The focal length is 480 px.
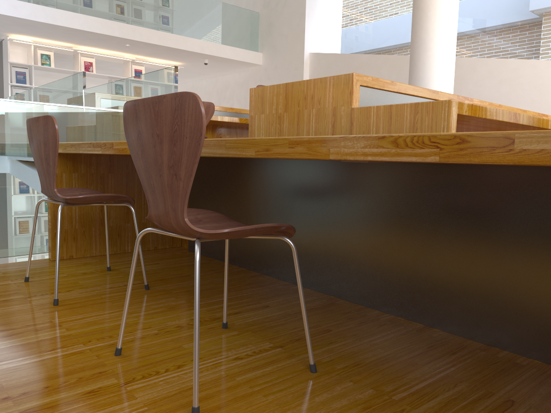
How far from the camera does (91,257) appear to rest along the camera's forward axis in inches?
102

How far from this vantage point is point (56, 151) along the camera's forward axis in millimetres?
1740

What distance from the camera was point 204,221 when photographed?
1364 mm

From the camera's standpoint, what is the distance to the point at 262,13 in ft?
29.5

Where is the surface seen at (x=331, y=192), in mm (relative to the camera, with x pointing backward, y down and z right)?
(-1947, -58, 229)

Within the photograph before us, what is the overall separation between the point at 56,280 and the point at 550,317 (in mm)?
1632

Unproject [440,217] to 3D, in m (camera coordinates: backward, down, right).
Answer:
(-1.58, 0.04, 0.55)

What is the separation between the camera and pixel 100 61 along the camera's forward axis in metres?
9.12

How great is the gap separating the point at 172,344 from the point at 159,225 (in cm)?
42

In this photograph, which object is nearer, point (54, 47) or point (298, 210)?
point (298, 210)

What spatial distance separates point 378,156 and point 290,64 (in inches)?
314

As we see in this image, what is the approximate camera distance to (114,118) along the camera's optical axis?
2.70 meters

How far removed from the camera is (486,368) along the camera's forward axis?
1314 mm

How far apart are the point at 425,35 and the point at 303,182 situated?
314 centimetres

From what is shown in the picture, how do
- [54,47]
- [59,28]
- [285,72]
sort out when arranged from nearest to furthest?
1. [59,28]
2. [54,47]
3. [285,72]

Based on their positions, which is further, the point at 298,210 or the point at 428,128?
the point at 298,210

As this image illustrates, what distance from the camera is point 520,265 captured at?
140cm

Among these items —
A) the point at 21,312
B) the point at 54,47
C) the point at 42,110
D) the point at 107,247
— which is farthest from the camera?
the point at 54,47

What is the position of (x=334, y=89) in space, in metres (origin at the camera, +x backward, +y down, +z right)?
(-2.22, -0.54, 0.28)

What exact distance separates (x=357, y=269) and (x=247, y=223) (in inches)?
28.1

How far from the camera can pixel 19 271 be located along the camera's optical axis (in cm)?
223

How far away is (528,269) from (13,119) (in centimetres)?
230

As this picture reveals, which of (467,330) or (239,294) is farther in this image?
(239,294)
